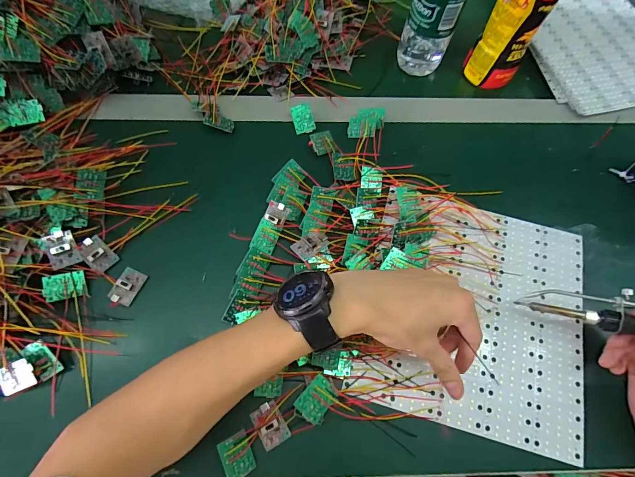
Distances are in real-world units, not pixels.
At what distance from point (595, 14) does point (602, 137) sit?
0.826 feet

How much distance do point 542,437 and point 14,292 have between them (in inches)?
20.05

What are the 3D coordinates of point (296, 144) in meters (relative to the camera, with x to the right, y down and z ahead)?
(-0.027, -0.121, 0.442)

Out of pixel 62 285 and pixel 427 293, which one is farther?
pixel 62 285

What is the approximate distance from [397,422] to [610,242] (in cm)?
32.1

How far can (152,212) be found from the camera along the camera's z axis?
39.3cm

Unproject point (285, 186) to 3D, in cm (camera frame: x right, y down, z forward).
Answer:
(-3.7, -6.0, 39.5)

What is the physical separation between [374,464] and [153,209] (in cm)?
34.9

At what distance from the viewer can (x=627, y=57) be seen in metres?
0.516

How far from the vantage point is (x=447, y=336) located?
0.332m

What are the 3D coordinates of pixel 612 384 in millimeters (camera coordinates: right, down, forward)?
(295, 146, 346)

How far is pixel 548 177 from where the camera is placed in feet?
1.425

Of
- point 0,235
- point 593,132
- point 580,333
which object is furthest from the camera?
point 593,132

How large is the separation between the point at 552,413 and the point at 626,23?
2.024ft

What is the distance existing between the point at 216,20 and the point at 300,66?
175mm

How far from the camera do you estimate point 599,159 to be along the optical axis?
0.447 m

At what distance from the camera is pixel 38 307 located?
33.7 cm

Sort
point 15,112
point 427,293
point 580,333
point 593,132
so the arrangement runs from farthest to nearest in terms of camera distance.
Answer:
point 593,132 → point 15,112 → point 580,333 → point 427,293

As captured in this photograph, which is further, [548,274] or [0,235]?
[548,274]

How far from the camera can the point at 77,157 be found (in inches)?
15.57

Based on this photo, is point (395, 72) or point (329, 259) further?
point (395, 72)

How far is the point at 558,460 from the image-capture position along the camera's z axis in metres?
0.318

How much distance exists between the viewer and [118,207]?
0.384 m
